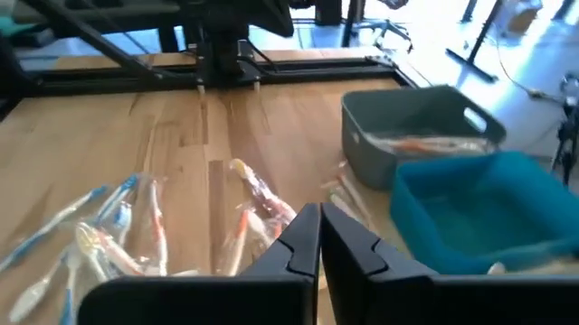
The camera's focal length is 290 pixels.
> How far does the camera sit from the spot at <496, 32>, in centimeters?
356.9 cm
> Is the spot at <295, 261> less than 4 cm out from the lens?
nope
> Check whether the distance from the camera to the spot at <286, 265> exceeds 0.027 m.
yep
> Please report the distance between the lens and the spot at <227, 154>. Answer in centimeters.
43.2 cm
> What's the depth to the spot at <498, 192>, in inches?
15.3 in
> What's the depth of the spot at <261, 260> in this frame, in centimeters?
6.4 cm
